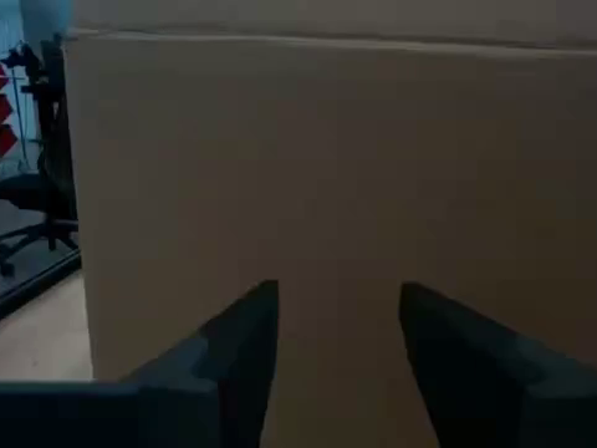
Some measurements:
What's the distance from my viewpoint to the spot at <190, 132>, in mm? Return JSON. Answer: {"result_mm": 136}
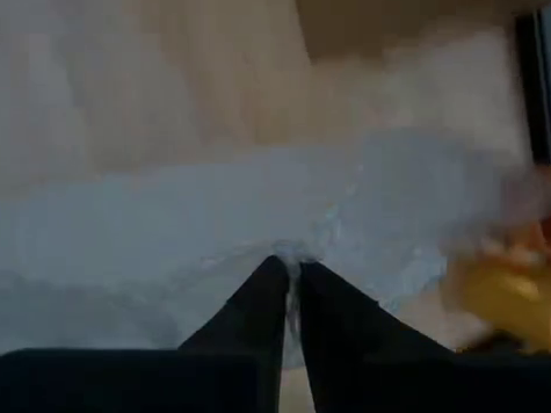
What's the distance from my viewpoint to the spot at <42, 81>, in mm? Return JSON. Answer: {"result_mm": 262}
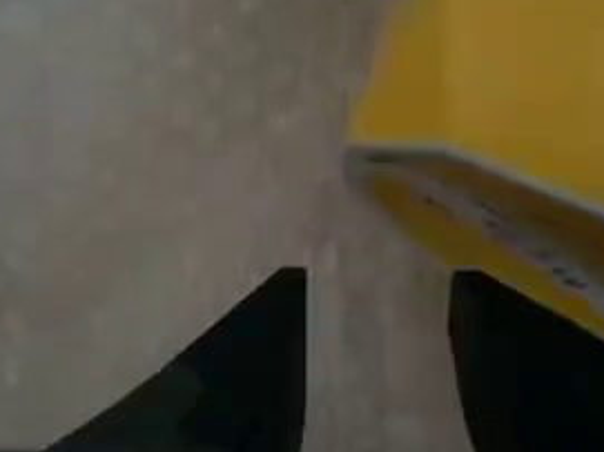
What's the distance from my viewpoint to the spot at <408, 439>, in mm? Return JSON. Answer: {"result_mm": 153}
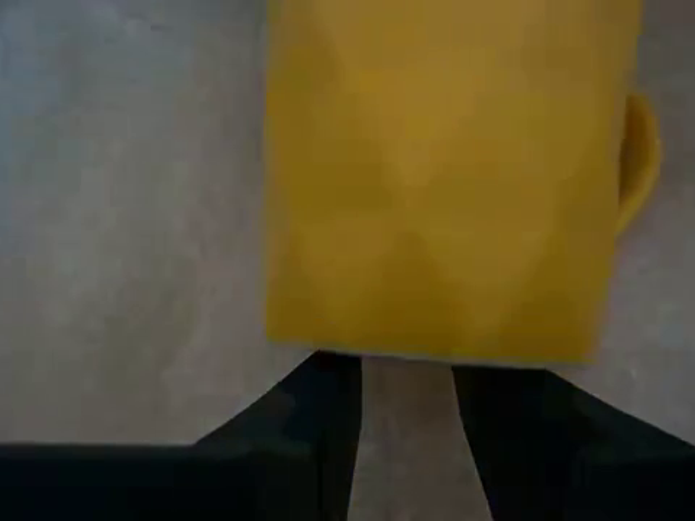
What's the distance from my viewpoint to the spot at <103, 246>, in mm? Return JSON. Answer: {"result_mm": 197}
